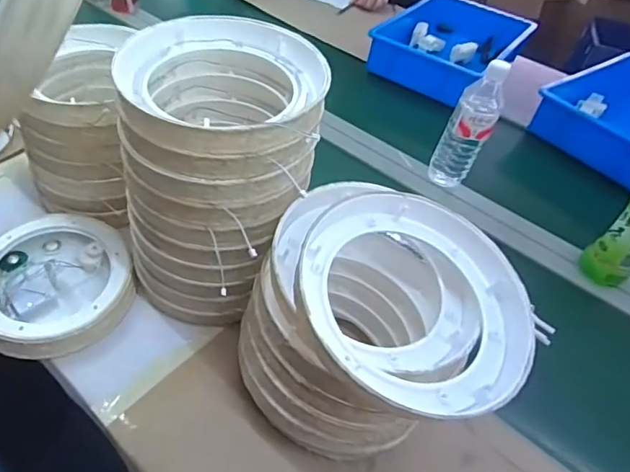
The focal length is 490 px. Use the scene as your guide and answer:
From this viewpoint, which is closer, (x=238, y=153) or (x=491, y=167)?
(x=238, y=153)

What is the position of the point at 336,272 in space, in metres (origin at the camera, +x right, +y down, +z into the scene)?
(0.024, 0.045, 0.629)

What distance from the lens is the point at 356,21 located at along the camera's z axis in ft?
5.042

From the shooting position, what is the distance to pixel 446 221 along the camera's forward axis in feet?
1.741

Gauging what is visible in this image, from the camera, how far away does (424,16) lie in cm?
144.5

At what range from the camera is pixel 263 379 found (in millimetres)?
501

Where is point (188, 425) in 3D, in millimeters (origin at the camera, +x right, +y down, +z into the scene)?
(-146, 218, 551)

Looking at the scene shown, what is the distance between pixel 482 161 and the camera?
1.308 m

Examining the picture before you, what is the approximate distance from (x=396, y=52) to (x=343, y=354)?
3.603 feet

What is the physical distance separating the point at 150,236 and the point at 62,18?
0.336 m

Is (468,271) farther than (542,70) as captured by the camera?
No

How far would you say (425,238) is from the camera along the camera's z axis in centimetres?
54.6

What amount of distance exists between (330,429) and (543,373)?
1.749 feet

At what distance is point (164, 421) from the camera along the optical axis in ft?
1.799

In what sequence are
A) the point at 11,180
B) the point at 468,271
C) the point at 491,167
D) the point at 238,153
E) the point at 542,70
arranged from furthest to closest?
the point at 542,70 → the point at 491,167 → the point at 11,180 → the point at 468,271 → the point at 238,153

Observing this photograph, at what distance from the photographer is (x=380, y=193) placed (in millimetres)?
525

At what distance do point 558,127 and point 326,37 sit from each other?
29.71 inches

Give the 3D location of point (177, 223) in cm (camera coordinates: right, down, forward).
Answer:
(-14.5, -1.3, 49.8)

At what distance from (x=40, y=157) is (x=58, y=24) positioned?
48.2 cm

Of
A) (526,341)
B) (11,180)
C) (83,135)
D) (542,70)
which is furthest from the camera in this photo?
(542,70)

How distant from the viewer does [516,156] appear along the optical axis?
1.253m

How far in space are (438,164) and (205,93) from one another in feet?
1.628

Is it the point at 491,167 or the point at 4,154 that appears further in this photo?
the point at 491,167
